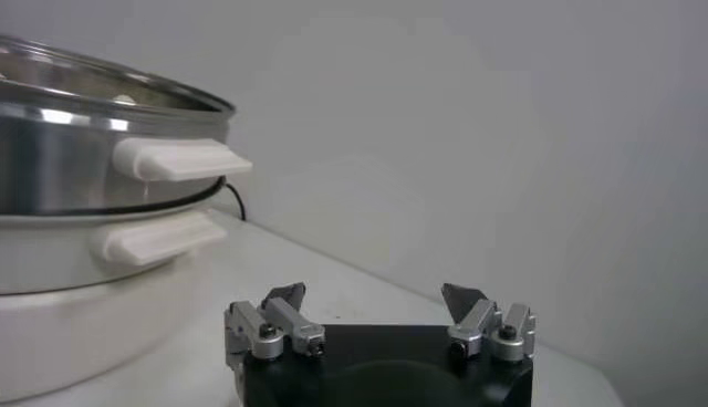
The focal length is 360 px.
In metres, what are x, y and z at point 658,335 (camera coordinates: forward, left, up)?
(0.487, -0.407, -0.177)

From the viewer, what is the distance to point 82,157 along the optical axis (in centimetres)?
21.2

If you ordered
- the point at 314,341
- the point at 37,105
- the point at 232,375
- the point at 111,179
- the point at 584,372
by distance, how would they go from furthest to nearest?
the point at 584,372 → the point at 232,375 → the point at 111,179 → the point at 37,105 → the point at 314,341

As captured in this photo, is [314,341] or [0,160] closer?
[314,341]

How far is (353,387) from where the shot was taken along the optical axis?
128 mm

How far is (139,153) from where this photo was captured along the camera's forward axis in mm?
221

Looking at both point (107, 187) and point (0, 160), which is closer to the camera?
point (0, 160)

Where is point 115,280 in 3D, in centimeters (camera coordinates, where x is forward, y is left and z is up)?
(26.6, 17.9, -5.6)

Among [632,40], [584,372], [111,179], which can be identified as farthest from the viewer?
[584,372]

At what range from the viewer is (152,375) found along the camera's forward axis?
0.307 m

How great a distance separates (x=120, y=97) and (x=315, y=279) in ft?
1.124

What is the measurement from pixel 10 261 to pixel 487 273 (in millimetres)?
526

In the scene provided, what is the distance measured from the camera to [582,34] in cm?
45.4

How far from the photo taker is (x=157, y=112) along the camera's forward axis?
0.235 m

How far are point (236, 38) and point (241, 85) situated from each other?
78mm

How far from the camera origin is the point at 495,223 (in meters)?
0.529

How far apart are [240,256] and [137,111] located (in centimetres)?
34.8

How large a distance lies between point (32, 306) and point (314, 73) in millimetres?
465

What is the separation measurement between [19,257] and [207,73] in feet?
1.646

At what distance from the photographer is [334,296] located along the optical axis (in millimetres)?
508

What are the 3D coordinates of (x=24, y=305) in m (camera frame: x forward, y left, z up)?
(0.228, 0.212, -0.064)

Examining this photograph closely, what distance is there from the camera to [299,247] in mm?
628

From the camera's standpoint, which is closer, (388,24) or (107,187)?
(107,187)
